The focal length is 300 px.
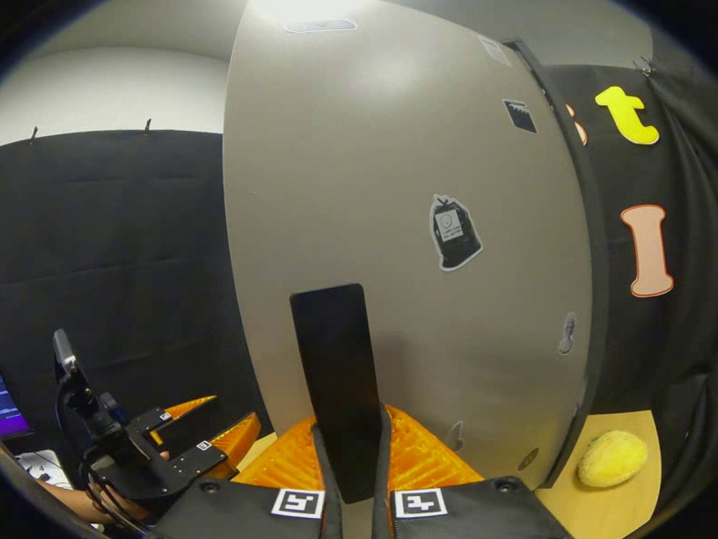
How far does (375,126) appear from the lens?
0.527 feet

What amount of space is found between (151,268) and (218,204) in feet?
1.360

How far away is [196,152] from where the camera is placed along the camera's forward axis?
101.0cm

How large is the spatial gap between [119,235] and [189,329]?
1.641ft

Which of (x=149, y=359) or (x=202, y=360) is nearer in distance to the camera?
(x=149, y=359)

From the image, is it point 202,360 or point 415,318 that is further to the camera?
point 202,360

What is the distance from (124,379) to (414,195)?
115.2 centimetres

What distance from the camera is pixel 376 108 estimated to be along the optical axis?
161mm

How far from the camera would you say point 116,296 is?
75.3 cm

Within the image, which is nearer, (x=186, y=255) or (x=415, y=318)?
(x=415, y=318)

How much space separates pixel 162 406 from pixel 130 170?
104.1 centimetres

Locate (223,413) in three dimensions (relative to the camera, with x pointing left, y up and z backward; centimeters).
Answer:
(57.2, -67.8, -97.8)

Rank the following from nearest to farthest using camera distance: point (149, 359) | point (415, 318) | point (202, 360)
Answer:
point (415, 318) → point (149, 359) → point (202, 360)

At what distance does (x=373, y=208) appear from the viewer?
6.18 inches

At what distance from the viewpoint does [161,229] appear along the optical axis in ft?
2.983

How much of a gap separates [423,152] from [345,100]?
6.3 centimetres

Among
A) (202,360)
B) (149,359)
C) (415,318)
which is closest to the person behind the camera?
(415,318)

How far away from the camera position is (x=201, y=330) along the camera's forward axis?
100.6cm

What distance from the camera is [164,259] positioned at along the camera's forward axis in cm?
91.5

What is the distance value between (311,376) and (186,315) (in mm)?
1089

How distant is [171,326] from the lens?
91.5 centimetres

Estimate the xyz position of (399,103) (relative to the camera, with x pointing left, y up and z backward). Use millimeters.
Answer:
(-27, 128, -165)

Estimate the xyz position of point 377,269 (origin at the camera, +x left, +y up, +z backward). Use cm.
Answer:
(-1.0, 0.0, -15.5)
